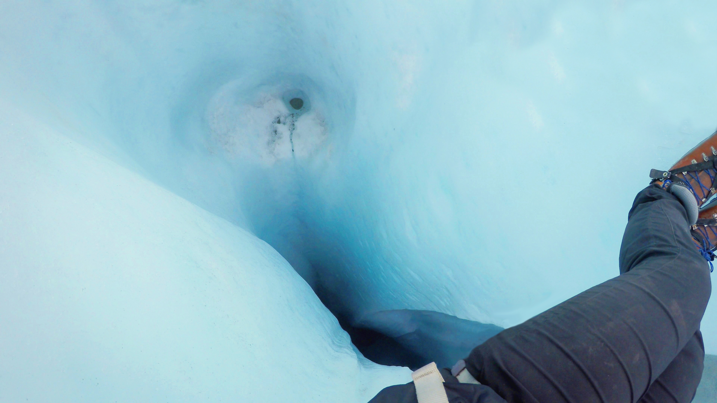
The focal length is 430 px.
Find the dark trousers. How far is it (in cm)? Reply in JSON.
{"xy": [614, 324], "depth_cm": 79.4}
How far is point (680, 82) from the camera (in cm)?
110.0
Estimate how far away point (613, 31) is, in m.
1.116
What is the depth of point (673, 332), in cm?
83.9
